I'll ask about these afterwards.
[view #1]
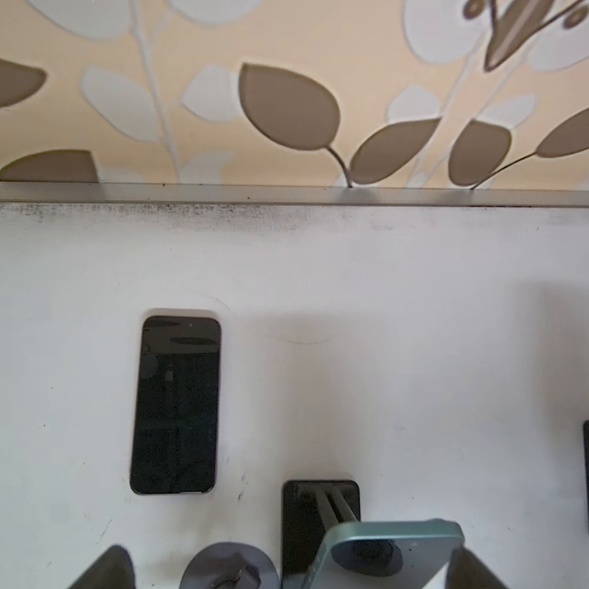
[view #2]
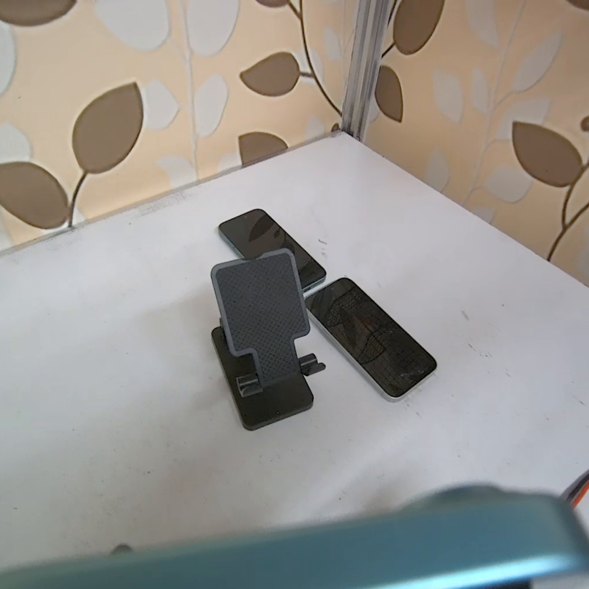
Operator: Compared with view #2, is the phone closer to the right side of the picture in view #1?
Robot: No.
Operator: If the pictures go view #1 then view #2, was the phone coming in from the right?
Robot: No.
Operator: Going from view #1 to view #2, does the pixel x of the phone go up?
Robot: Yes.
